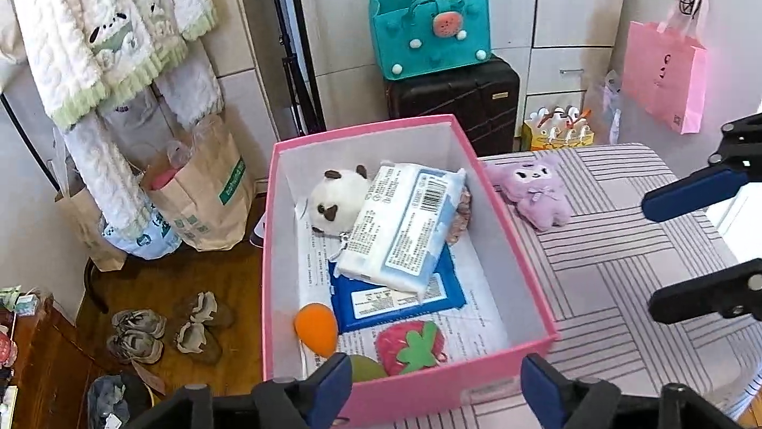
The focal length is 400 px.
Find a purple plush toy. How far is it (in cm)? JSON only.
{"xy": [533, 184], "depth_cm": 46.4}
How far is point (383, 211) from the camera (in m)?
0.409
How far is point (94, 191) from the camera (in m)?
0.633
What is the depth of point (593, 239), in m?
0.459
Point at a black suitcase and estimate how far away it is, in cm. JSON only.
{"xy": [479, 94], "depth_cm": 98.1}
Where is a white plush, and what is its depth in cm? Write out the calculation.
Position in the image: (336, 201)
Opposite edges: (322, 232), (348, 172)
Span in the image = sqrt((348 - 322)^2 + (232 - 172)^2) = 65 px
Real span ≈ 7.1 cm
Distance from the camera = focal length * real span / span in the image = 400 * 7.1 / 65 = 43.7 cm
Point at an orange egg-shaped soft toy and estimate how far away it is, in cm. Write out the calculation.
Position in the image: (315, 322)
Opposite edges: (300, 309), (336, 345)
Span in the image = sqrt((336 - 300)^2 + (345 - 309)^2) = 51 px
Real span ≈ 4.7 cm
Distance from the camera = focal length * real span / span in the image = 400 * 4.7 / 51 = 36.9 cm
